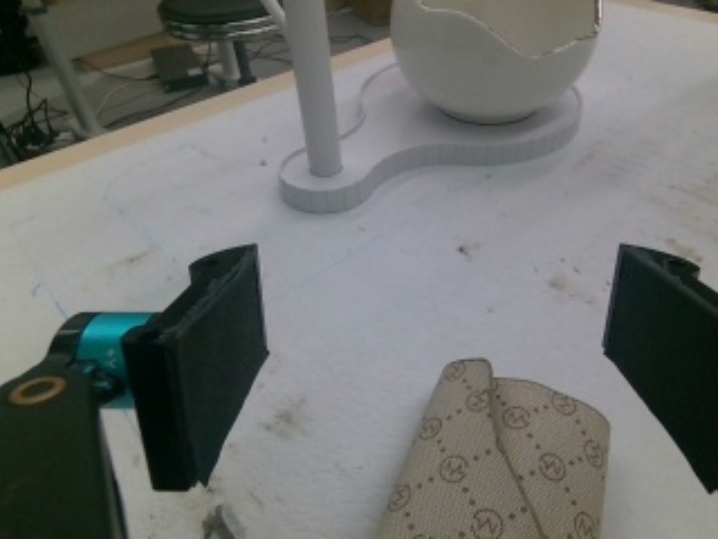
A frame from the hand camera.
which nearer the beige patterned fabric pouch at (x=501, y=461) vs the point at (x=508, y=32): the beige patterned fabric pouch at (x=501, y=461)
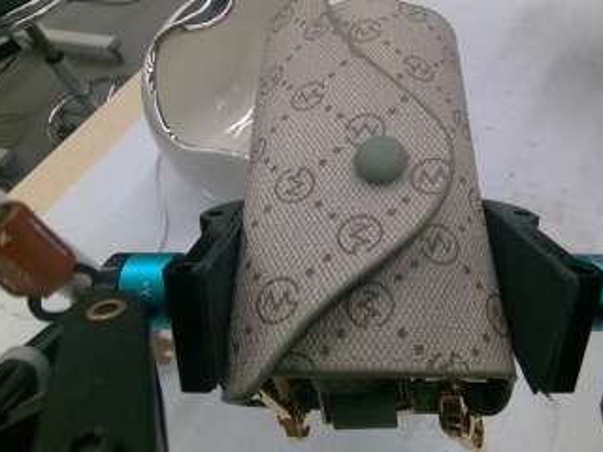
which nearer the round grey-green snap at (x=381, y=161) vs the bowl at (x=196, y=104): the round grey-green snap
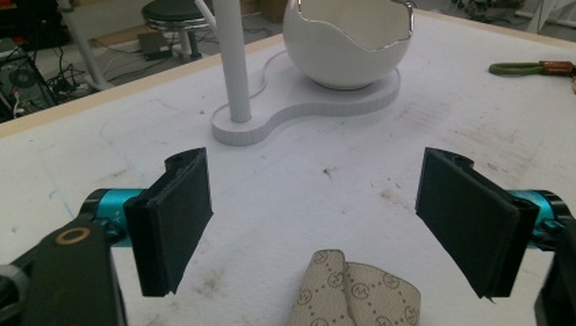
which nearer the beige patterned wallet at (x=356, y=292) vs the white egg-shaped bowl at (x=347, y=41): the beige patterned wallet
